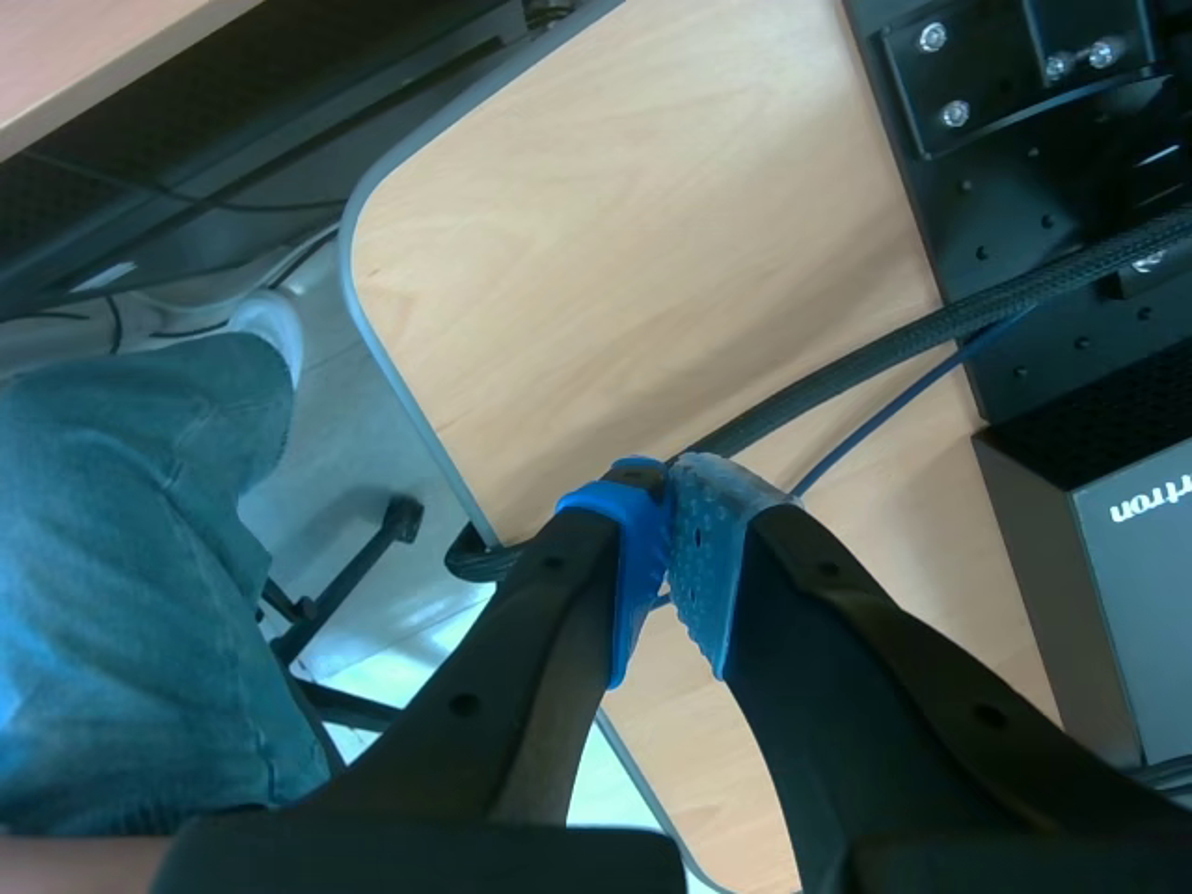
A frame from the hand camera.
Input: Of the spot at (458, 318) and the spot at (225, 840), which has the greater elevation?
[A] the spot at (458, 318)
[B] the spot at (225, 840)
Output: B
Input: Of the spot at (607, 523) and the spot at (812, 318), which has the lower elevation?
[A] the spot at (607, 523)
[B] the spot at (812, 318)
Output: B
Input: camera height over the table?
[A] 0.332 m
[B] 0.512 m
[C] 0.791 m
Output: A
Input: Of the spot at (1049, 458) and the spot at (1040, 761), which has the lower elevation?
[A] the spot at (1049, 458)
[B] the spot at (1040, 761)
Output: A
